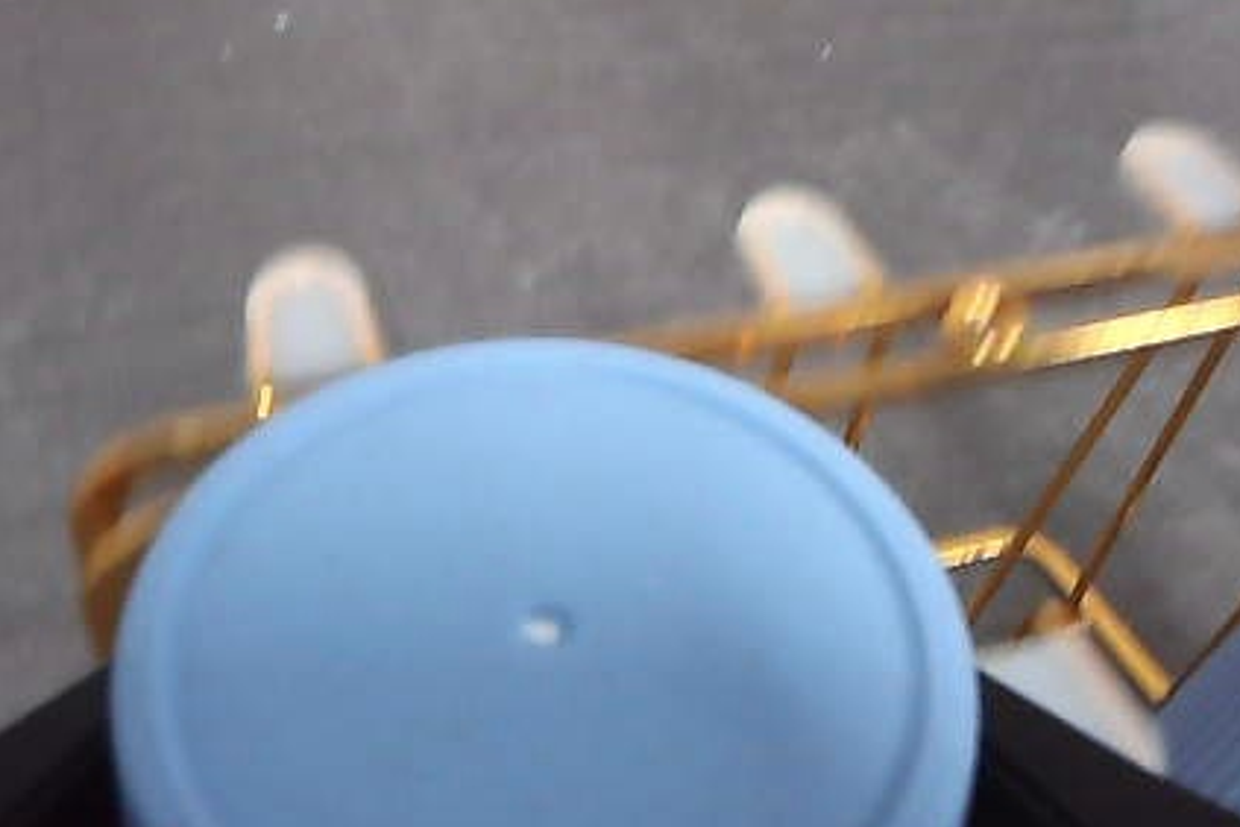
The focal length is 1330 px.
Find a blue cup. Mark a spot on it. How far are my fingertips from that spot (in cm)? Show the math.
Where the fingertips would meet: at (540, 712), depth ≈ 12.3 cm
Blue cup: at (549, 681), depth ≈ 8.7 cm
Ahead = object depth - fingertip depth = 8.7 - 12.3 = -3.6 cm
Right of the fingertips ≈ 0.0 cm
Down from the fingertips ≈ -1.1 cm
Total distance = √(ahead² + right² + down²) = √((-3.6)² + 0.0² + (-1.1)²) = 3.8 cm
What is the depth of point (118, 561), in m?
0.153
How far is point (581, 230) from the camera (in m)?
0.446
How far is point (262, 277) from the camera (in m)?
0.423
